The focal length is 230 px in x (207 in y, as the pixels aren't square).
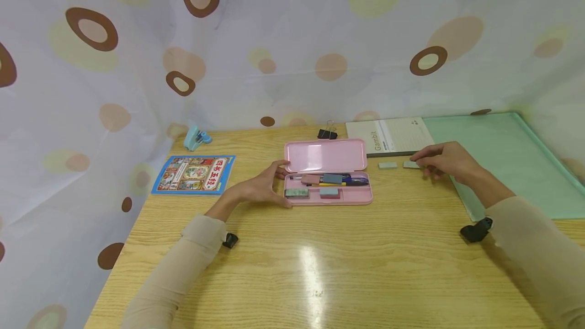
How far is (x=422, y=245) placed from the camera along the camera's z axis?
43.3cm

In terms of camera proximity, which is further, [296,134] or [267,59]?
[296,134]

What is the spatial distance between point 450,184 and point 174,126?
0.761 meters

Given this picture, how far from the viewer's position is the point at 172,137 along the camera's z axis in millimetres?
721

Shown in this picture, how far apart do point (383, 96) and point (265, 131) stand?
346 mm

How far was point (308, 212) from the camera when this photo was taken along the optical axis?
1.682ft

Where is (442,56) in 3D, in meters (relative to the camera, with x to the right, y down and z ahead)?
(0.341, -0.266, 0.496)

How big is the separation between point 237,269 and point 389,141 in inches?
19.64

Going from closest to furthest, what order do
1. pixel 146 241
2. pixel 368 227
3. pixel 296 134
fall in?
pixel 368 227 < pixel 146 241 < pixel 296 134

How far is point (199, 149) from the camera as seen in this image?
0.688 meters

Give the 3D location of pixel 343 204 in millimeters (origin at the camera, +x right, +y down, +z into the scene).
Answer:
(126, 97, 509)

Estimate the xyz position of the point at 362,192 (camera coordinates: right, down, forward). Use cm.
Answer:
(17.0, 6.8, 51.3)

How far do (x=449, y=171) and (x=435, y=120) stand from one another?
257mm

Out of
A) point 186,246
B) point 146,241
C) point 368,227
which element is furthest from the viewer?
point 146,241

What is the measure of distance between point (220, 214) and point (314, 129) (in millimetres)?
397

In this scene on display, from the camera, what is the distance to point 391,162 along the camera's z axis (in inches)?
21.97

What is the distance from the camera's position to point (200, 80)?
1.866 feet

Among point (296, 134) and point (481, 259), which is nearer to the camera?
point (481, 259)

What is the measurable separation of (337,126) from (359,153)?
15.5 centimetres

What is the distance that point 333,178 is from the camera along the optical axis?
1.780ft

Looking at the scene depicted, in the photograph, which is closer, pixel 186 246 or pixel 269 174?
pixel 186 246

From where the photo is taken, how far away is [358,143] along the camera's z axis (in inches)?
21.90

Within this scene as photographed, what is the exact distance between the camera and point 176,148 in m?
0.711
